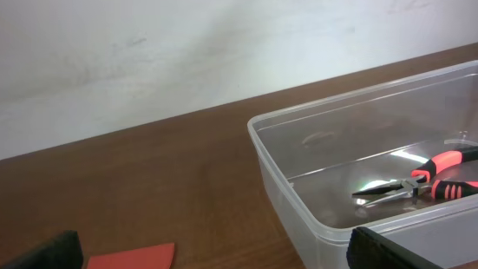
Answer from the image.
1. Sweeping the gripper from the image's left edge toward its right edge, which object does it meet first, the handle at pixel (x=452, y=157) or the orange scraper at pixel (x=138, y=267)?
the orange scraper
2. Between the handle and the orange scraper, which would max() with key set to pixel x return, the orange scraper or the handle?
the handle
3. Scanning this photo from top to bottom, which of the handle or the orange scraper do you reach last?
the orange scraper
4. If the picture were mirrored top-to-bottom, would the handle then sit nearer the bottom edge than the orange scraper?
yes
